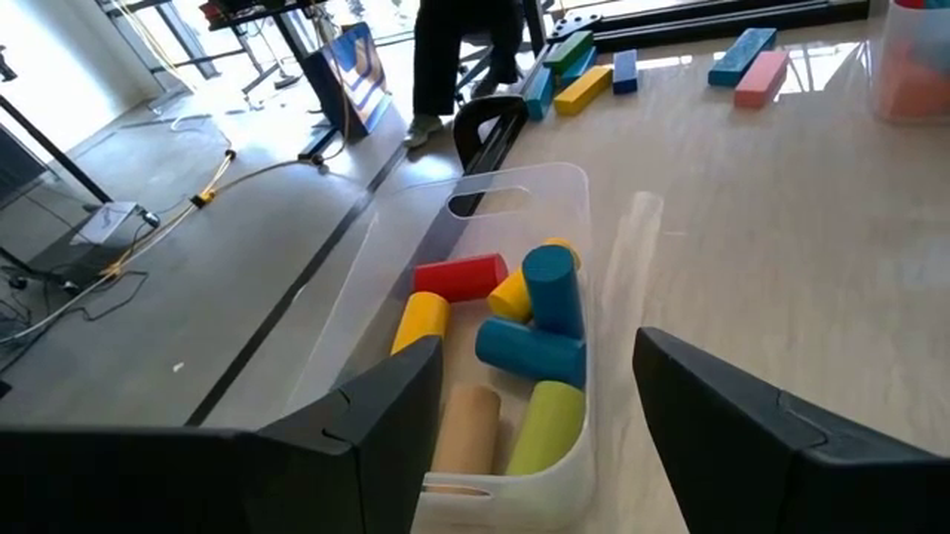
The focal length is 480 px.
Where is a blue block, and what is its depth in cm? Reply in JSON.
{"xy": [757, 39], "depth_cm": 47.0}
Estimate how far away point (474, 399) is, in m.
0.255
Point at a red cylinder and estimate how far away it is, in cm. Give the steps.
Position in the image: (463, 279)
Opposite edges: (414, 287), (506, 273)
Apparent size = √((506 - 414)² + (287 - 273)²) = 93 px
True size ≈ 6.6 cm
Distance from the camera = focal length · true size / apparent size = 480 · 6.6 / 93 = 34.1 cm
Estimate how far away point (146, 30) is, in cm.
369.1
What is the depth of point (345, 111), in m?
2.669
